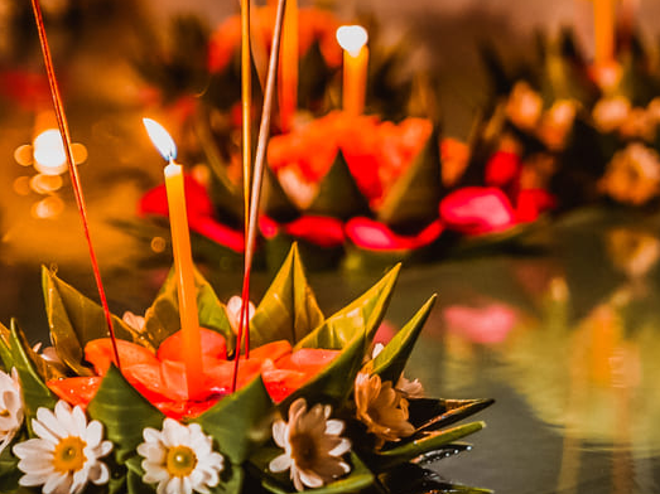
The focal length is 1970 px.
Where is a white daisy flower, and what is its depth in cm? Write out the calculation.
Pixel: (63, 453)
Edges: (42, 489), (86, 413)
Size in pixels = sqrt((86 - 42)^2 + (489 - 413)^2) = 88 px
Actual size: about 3.0 cm
Distance from the camera = focal length * actual size / size in pixels = 1970 * 3.0 / 88 = 67.2 cm
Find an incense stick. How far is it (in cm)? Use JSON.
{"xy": [268, 114], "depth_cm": 65.5}
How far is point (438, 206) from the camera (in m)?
1.016
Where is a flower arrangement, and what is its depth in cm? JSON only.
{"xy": [198, 434], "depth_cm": 65.6}
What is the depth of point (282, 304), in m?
0.746
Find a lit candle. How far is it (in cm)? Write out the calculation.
Pixel: (181, 256)
Edges: (155, 122), (198, 390)
Size in pixels = sqrt((198 - 155)^2 + (390 - 122)^2) = 271 px
Actual size: about 9.2 cm
Distance from the camera = focal length * actual size / size in pixels = 1970 * 9.2 / 271 = 66.9 cm
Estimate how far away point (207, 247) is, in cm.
100.3
